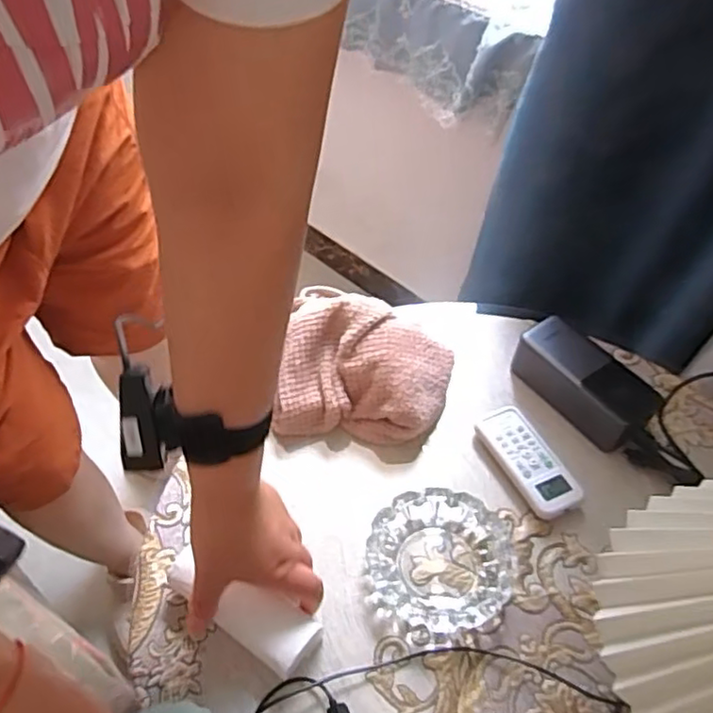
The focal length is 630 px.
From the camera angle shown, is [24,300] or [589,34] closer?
[24,300]

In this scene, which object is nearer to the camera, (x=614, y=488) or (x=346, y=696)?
(x=346, y=696)

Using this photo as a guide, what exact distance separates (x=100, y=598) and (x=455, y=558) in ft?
2.147

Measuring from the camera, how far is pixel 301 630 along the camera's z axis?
0.465m

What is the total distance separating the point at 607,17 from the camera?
0.614m

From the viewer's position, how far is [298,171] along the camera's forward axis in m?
0.308

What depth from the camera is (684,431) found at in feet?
2.087

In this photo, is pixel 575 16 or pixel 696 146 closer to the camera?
pixel 575 16

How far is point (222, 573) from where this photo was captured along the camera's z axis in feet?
1.448

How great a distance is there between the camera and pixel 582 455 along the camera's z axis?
0.624 metres

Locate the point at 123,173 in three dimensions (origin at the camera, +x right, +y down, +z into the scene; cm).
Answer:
(-21.6, -16.6, 56.8)

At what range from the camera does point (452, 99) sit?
0.880m

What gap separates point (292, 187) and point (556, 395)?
16.24 inches

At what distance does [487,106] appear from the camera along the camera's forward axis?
0.872m

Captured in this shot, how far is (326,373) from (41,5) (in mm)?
440

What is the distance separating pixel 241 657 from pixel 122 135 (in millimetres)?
455

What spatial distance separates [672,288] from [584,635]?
0.440 meters

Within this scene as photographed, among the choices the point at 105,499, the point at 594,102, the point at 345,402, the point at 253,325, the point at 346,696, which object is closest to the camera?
the point at 253,325

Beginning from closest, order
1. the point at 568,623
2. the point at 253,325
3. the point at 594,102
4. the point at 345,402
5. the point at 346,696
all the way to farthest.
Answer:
1. the point at 253,325
2. the point at 346,696
3. the point at 568,623
4. the point at 345,402
5. the point at 594,102

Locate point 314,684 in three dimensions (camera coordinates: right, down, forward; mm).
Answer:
(-34, 253, 467)

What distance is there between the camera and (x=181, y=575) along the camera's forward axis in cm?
48.5

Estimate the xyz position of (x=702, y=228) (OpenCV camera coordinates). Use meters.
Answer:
(0.358, -0.131, 0.725)

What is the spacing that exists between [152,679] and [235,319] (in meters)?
0.323
